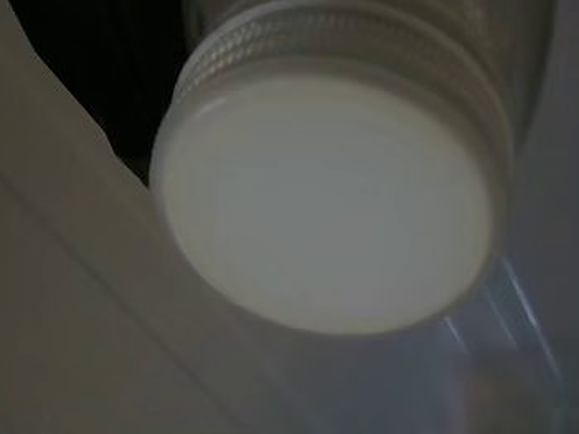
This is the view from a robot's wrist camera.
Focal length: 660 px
From where this photo was taken, how far away is point (x=263, y=10)? In cm, please. A rough figure will do. Number only. -> 7
depth from camera for point (x=470, y=144)
In cm, please. A rough figure will do. Number only. -> 6
i need the depth for point (x=429, y=84)
In cm, please. A rough figure will do. Number only. -> 6
how far away is point (x=462, y=228) from the camera in this shot
In cm, please. A rough figure will do. Number only. -> 7
From this vantage point, how far off is point (x=284, y=223)? In cm, please. A rough figure will do. Number only. -> 7
Measure the straight-line distance from point (x=284, y=223) to point (x=263, y=10). In cm, please. A rough figure will do. Number only. -> 2
